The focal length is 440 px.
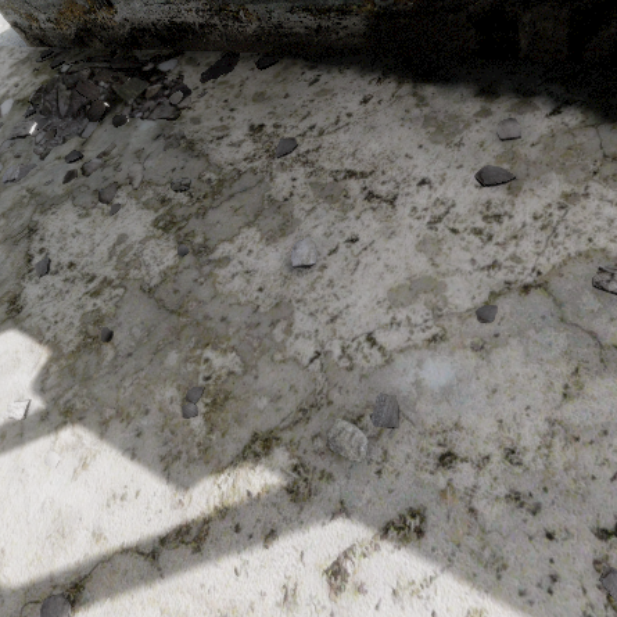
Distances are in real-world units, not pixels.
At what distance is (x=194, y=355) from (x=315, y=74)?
7.95 ft

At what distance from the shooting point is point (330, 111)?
318 centimetres

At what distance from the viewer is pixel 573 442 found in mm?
1997

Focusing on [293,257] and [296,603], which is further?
[293,257]

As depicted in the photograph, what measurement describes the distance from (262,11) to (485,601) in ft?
12.9

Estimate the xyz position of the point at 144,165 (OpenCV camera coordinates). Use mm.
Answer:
(-1362, -1191, 3474)

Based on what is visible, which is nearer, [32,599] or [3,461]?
[32,599]

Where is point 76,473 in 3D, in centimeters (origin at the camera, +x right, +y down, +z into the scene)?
(-130, 90, 249)

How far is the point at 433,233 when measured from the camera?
256 centimetres

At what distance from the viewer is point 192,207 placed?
10.3 ft

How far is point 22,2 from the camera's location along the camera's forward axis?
14.3 ft

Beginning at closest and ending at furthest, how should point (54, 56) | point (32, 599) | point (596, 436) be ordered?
point (596, 436) < point (32, 599) < point (54, 56)

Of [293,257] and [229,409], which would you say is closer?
[229,409]

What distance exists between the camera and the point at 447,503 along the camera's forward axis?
6.62 ft

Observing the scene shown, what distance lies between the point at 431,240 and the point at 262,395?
50.1 inches

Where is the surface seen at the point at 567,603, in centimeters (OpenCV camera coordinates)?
(92, 105, 181)

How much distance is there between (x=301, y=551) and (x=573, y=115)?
9.13ft

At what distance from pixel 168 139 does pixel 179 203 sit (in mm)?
765

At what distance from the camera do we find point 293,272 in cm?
268

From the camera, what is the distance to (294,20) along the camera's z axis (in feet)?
10.8

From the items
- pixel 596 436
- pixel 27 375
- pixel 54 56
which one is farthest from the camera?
pixel 54 56

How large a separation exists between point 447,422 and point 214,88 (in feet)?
10.7

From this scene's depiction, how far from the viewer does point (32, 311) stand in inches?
122
